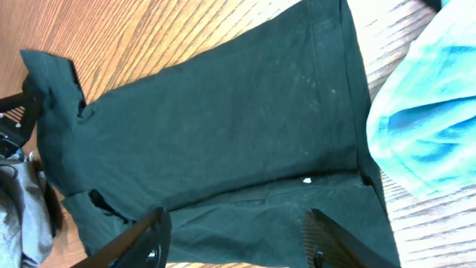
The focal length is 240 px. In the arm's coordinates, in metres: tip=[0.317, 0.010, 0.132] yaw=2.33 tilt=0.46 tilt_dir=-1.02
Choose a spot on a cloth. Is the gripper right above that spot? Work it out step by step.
Cloth: at (422, 116)
Spot straight below the gripper: (306, 125)
Offset right in the image ≈ 0.078 m
Offset up in the image ≈ 0.023 m
Image right, in the arm's axes = (cos(yaw), sin(yaw)) = (cos(2.33), sin(2.33)) = (-0.688, 0.725)
Image up, in the arm's axes = (-sin(yaw), cos(yaw)) = (-0.725, -0.688)
Move = offset right × image right + offset up × image up = 0.078 × (-0.688, 0.725) + 0.023 × (-0.725, -0.688) = (-0.070, 0.041) m
Target = tip + move = (0.317, 0.010) + (-0.070, 0.041) = (0.247, 0.051) m
Length of the move = √((-0.070)² + 0.041²) = 0.081 m
Lined up (within 0.02 m)? 0.081 ≥ 0.02, so no
